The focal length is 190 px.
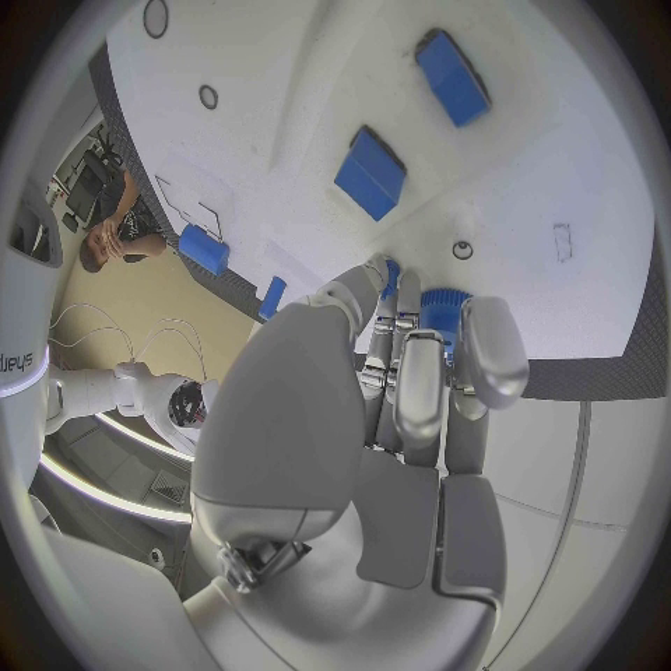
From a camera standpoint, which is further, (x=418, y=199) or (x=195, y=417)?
(x=195, y=417)

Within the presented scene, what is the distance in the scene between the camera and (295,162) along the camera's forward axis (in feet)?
0.262

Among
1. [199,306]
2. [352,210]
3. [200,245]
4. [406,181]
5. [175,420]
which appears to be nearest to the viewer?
[406,181]

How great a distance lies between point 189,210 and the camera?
0.124 metres

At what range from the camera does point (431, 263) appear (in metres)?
0.105

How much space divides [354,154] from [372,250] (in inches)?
2.68

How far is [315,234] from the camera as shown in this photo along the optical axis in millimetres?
124

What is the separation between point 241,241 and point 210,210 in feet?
0.226

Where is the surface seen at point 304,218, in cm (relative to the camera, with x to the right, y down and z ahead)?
(-2.3, -6.3, 11.5)

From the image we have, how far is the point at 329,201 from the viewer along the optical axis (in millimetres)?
93

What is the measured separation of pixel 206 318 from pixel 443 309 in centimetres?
173.7

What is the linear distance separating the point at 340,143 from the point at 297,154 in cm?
2.7

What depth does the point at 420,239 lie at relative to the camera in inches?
3.72

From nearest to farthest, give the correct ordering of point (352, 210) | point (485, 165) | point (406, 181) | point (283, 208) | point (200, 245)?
1. point (485, 165)
2. point (406, 181)
3. point (352, 210)
4. point (283, 208)
5. point (200, 245)

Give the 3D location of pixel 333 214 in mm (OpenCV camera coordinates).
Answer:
(-3, -57, 101)

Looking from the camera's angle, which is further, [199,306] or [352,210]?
[199,306]

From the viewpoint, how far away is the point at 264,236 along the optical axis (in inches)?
6.05

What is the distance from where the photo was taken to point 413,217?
8.5cm

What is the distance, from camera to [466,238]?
0.257 ft

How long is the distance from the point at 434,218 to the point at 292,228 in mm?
96

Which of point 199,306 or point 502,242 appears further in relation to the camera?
point 199,306

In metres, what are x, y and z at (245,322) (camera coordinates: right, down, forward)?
(-0.817, -0.108, 1.535)

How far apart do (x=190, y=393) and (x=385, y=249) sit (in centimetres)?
34.0
